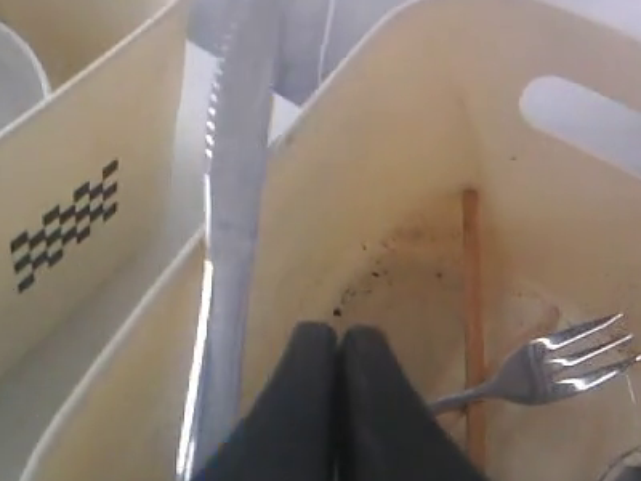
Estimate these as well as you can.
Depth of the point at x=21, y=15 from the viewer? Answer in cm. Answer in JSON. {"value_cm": 37.8}
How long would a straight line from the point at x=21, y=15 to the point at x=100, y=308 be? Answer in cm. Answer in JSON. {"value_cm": 14.9}
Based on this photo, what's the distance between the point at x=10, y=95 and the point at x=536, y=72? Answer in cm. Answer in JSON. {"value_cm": 22.0}
